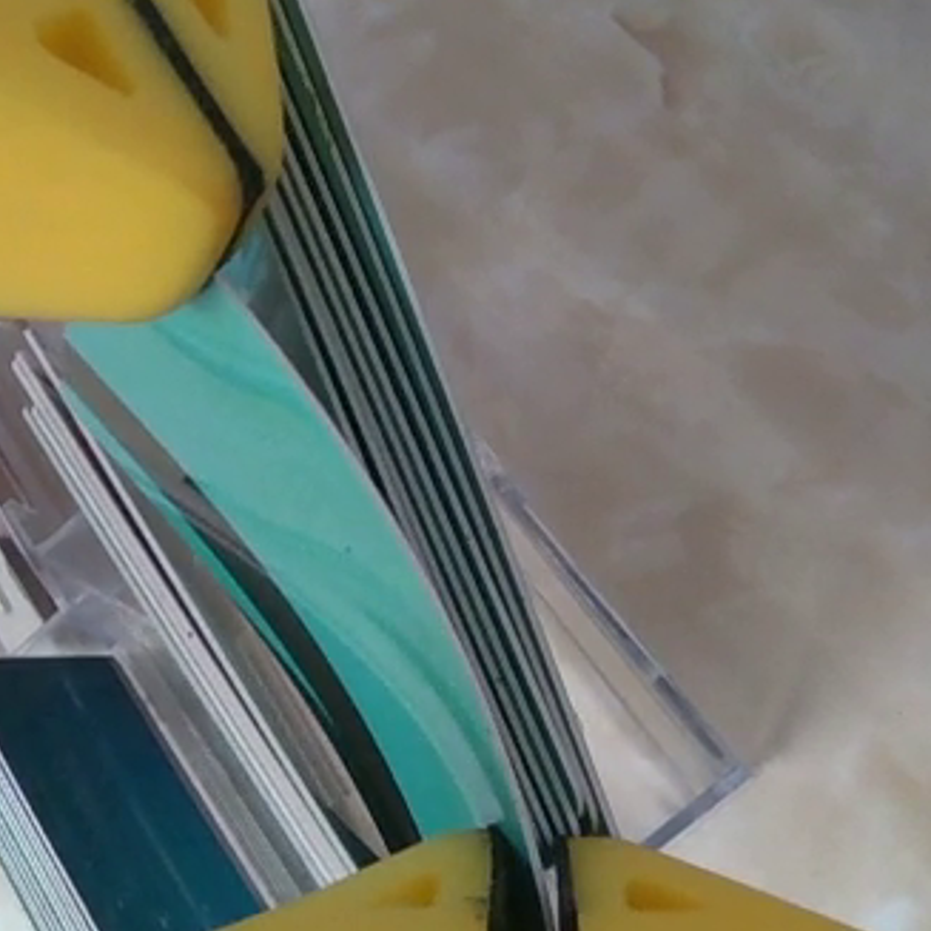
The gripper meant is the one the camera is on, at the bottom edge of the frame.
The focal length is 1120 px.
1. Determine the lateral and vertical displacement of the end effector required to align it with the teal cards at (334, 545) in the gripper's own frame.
1.7cm to the left, then 2.6cm up.
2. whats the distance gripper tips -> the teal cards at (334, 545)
Approximately 3.4cm.
